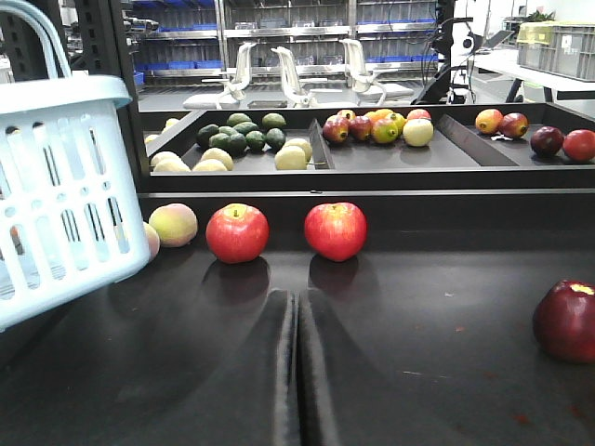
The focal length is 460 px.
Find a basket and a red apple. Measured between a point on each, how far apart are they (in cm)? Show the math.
Basket: pixel (87, 208), depth ≈ 39.4 cm
Red apple: pixel (336, 227), depth ≈ 69.6 cm
Offset in the image plane ≈ 24.0 cm
Depth offset = 69.6 − 39.4 = 30.2 cm
Total distance = √(offset in the image plane² + depth offset²) = √(24.0² + 30.2²) = 38.6 cm
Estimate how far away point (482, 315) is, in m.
0.587
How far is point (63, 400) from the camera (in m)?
0.475
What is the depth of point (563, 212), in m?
0.799
